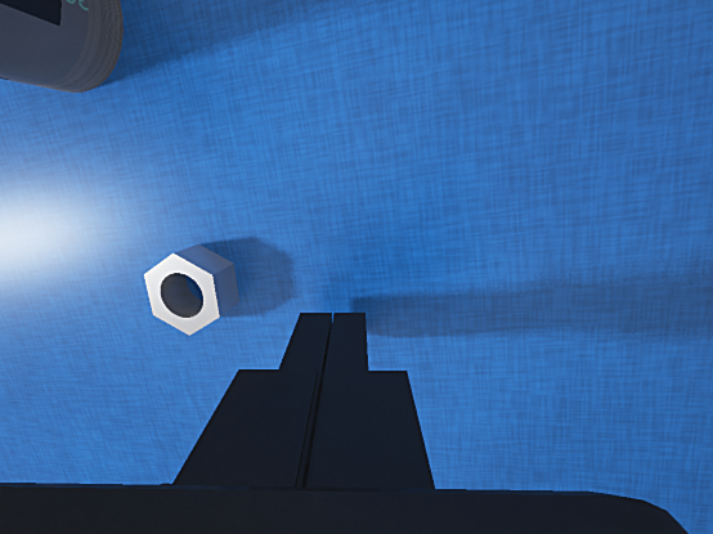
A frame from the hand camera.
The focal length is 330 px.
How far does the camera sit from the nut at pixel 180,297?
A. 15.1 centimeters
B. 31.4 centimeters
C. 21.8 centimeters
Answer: A.
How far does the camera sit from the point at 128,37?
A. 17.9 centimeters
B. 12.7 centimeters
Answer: B.
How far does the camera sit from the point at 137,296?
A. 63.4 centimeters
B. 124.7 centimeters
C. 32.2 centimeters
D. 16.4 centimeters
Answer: D.
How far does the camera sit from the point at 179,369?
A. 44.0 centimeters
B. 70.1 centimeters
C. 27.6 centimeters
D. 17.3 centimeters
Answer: D.
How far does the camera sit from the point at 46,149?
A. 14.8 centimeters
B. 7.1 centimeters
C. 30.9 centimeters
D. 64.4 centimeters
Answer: A.
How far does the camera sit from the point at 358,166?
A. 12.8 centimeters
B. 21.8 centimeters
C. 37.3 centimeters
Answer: A.
